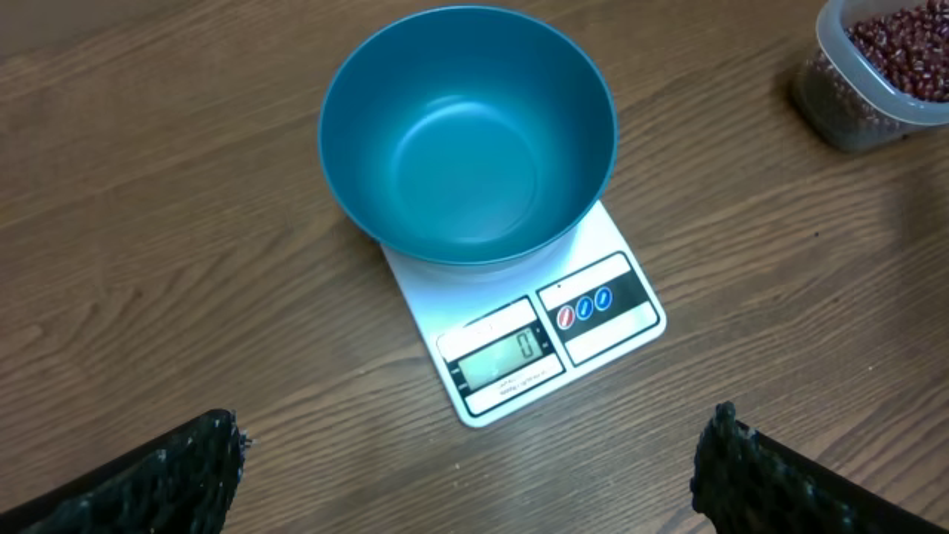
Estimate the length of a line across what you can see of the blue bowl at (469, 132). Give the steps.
Physical size ≈ 16.7 cm
Opposite edges: (319, 134), (617, 134)
Size in the image = 617 − 319 = 298 px
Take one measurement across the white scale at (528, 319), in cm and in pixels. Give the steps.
Physical size ≈ 15.3 cm
Opposite edges: (424, 340), (626, 245)
Size in the image = √((626 − 424)² + (340 − 245)²) = 223 px
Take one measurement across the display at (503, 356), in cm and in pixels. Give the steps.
Physical size ≈ 5.2 cm
Opposite edges: (464, 376), (536, 341)
Size in the image = √((536 − 464)² + (376 − 341)²) = 80 px
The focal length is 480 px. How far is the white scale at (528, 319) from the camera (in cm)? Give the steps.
Distance = focal length × physical size / size in the image = 480 × 15.3 / 223 = 32.9 cm
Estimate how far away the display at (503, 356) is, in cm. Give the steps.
Distance = focal length × physical size / size in the image = 480 × 5.2 / 80 = 31.2 cm
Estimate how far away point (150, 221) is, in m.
0.37
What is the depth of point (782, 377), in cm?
32.5
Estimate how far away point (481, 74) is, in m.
0.33
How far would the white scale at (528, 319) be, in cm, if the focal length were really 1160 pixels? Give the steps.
Distance = focal length × physical size / size in the image = 1160 × 15.3 / 223 = 79.6 cm
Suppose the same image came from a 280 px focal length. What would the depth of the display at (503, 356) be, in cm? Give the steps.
Distance = focal length × physical size / size in the image = 280 × 5.2 / 80 = 18.2 cm
